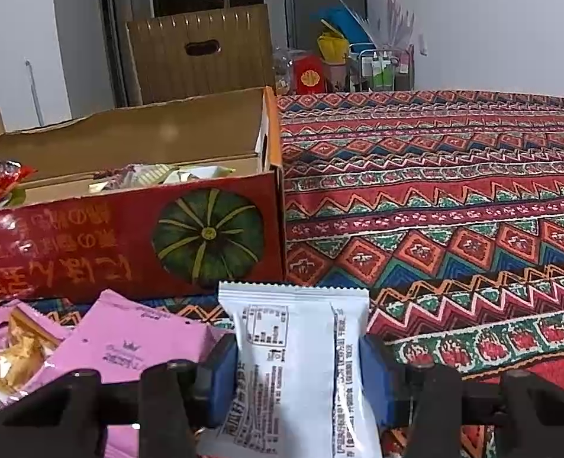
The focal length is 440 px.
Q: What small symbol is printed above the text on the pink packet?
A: Crown
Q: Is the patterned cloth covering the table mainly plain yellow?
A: No, it is mainly red.
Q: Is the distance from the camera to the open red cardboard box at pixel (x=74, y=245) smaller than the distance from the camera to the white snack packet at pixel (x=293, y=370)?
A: No
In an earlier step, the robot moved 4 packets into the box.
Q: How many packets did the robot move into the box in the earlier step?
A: The robot moved 4 packets into the box.
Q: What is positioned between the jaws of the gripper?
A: A white packet with printed text.
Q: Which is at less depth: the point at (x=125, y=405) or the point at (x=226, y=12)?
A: point at (x=125, y=405)
